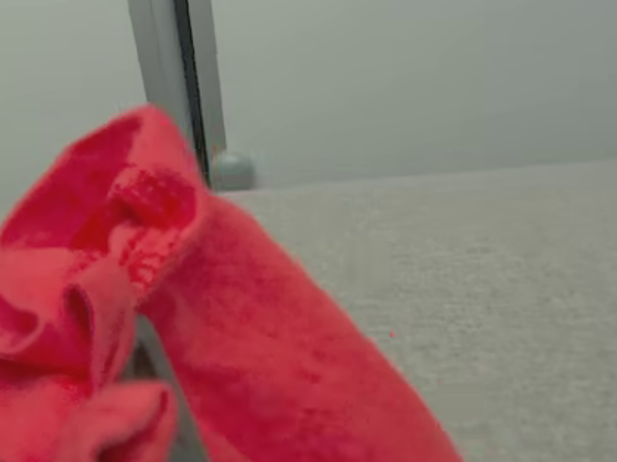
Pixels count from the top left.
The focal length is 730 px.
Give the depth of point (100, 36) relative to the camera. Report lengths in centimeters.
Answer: 58.8 centimeters.
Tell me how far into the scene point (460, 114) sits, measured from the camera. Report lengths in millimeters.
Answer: 640 millimeters.
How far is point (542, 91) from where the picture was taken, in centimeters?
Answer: 63.1 centimeters.
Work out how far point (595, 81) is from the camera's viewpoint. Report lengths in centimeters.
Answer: 62.8 centimeters.
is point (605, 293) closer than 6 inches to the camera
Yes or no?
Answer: No.
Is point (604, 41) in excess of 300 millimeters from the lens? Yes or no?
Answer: Yes.
